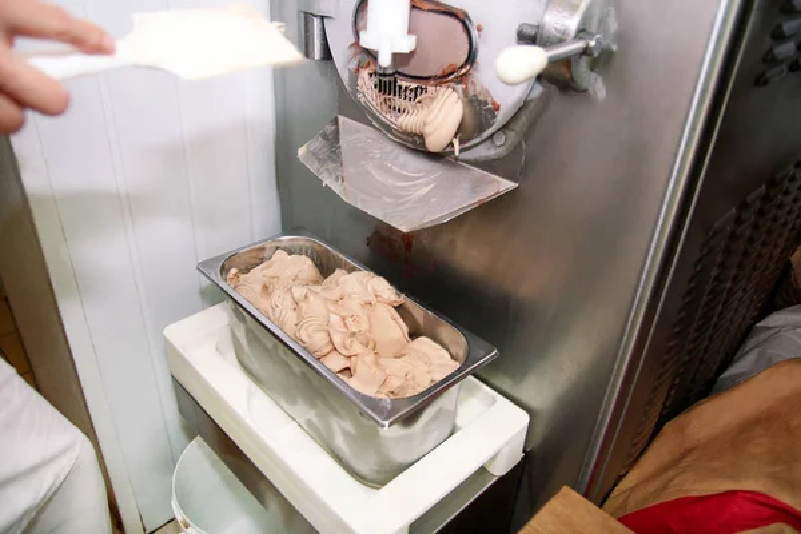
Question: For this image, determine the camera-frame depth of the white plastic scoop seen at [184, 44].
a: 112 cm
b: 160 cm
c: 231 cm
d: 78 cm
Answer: d

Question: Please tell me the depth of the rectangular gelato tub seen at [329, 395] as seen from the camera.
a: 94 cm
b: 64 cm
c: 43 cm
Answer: a

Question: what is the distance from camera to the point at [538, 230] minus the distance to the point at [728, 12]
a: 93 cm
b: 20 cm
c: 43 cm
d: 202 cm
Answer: b

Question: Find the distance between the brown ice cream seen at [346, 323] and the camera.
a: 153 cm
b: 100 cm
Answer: b

